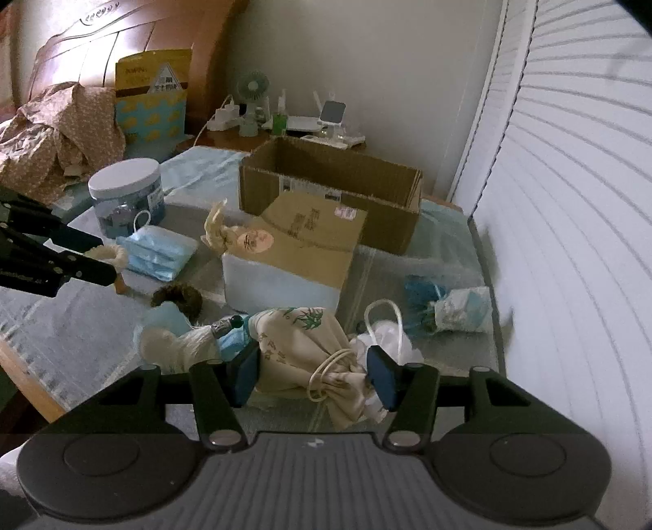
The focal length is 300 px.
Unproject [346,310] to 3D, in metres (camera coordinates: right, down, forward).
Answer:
(0.029, 0.028, 0.279)

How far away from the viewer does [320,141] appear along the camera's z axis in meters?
0.789

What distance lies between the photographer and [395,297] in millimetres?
298

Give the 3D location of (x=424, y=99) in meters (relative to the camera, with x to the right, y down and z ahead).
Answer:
(0.356, -0.593, 0.823)

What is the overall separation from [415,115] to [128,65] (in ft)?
3.063

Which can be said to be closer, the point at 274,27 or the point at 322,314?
the point at 322,314

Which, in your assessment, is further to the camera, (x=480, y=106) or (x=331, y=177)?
(x=480, y=106)

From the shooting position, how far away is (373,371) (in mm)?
114

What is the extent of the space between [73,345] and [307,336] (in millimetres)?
219

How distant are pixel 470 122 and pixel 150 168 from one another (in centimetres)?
93.1

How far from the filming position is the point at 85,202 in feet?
1.782

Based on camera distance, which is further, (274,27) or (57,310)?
(274,27)

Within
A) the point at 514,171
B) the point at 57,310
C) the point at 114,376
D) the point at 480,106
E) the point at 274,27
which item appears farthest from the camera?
the point at 274,27

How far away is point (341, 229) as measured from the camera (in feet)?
0.886

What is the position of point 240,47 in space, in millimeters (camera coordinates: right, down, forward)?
(-280, -859, 852)

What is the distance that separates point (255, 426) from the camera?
7.27 inches

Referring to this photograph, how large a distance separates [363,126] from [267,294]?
91.6 centimetres

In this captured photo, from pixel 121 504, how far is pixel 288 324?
11.6 cm

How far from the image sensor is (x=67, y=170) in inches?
22.35

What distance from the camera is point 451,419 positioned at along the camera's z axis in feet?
0.650

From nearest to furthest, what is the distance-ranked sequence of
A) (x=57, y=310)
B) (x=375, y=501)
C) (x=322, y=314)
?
(x=375, y=501), (x=322, y=314), (x=57, y=310)

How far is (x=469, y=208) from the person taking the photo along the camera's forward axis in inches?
21.48

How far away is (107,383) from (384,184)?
0.427m
